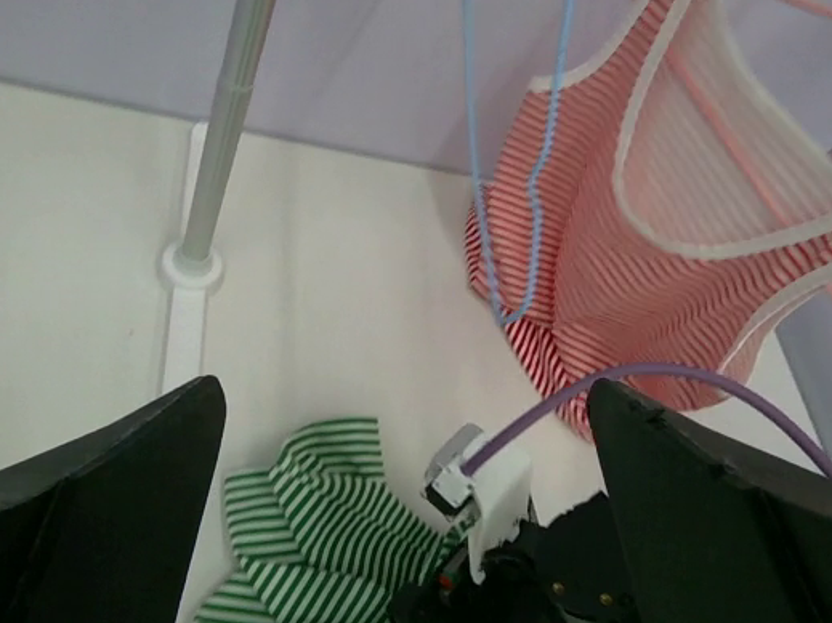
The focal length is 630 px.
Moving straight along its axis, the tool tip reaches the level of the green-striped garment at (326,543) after 104 mm.
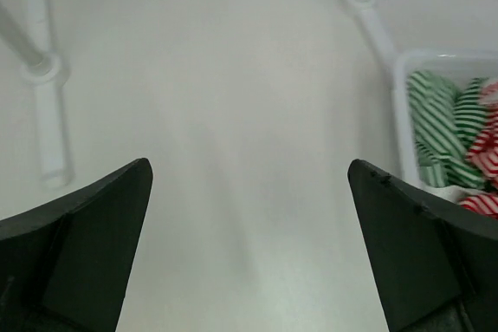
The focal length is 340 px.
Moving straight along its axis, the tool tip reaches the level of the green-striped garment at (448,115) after 203 mm.
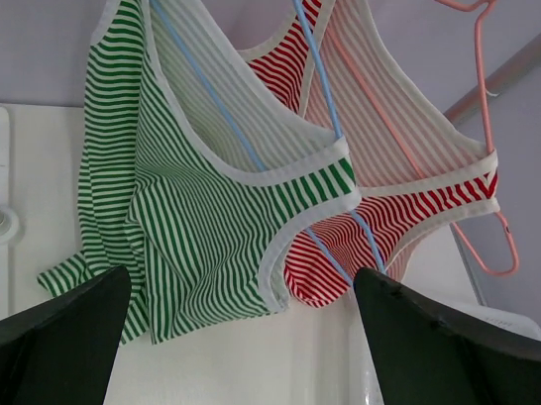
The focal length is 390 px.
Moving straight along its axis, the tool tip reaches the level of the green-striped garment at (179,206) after 236 mm.
